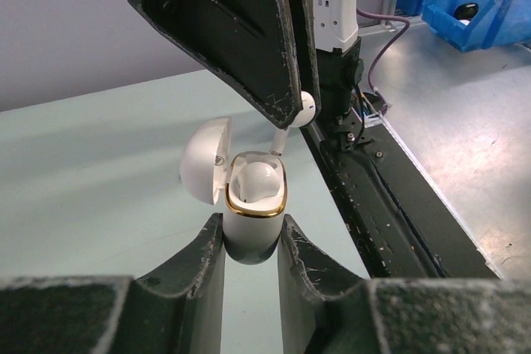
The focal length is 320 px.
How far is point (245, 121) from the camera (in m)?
0.61
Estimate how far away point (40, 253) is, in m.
0.46
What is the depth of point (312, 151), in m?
0.55
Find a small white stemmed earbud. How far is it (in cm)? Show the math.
Pixel: (257, 178)
Opposite edges: (239, 187), (276, 174)
Span in pixels = √((276 - 239)² + (187 - 174)²) = 39 px
True span ≈ 1.4 cm
Depth = focal length · true span / span in pixels = 320 · 1.4 / 39 = 11.5 cm
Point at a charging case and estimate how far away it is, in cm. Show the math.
Pixel: (253, 219)
Opposite edges: (201, 125), (276, 241)
Span in pixels = √((276 - 201)² + (241 - 125)²) = 138 px
True span ≈ 4.9 cm
Depth = focal length · true span / span in pixels = 320 · 4.9 / 138 = 11.4 cm
